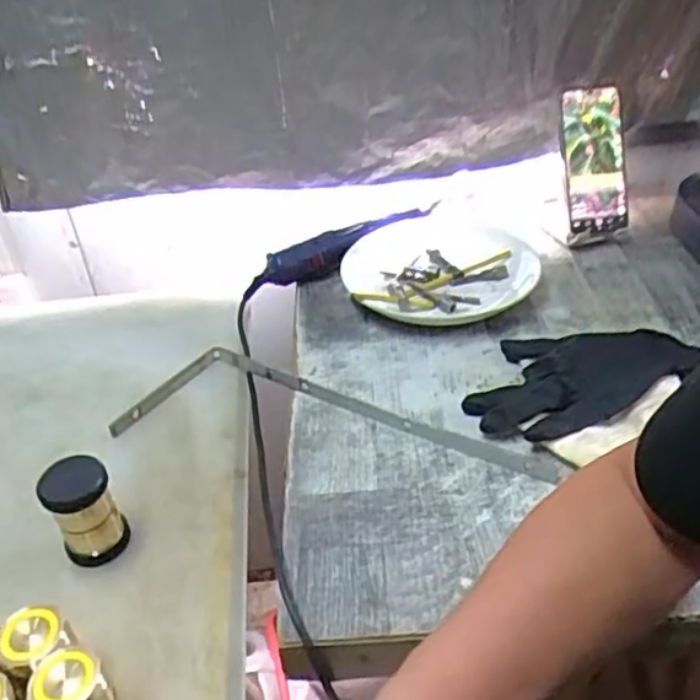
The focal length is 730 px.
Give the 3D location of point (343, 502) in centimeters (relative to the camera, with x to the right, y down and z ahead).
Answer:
(-0.5, 11.4, 54.6)

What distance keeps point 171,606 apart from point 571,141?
58.8 centimetres

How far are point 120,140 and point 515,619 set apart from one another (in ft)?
2.039

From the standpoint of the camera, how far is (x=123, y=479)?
1.863 ft

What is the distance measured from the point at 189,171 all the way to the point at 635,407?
0.516 m

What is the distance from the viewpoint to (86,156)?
0.775m

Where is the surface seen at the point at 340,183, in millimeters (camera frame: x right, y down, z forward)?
(-10, -181, 794)

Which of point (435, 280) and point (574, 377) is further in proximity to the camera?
point (435, 280)

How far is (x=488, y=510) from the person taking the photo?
532mm

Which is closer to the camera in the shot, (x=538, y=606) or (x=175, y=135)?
(x=538, y=606)

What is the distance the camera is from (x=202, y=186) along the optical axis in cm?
80.4

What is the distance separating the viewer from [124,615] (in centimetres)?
48.3

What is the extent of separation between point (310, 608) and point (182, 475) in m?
0.163

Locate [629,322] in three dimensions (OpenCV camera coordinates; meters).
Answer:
(0.263, -0.026, 0.689)

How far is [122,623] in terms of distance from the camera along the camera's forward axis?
1.573 feet

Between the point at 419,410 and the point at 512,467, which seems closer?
the point at 512,467

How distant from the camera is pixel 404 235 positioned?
836 mm

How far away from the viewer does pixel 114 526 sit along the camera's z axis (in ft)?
1.675

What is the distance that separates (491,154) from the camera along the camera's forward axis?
786mm

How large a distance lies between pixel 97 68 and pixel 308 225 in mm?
281

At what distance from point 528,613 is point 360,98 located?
0.498m

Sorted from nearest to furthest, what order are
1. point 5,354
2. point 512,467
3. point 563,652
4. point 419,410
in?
point 563,652, point 512,467, point 419,410, point 5,354

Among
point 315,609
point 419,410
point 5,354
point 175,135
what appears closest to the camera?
point 315,609
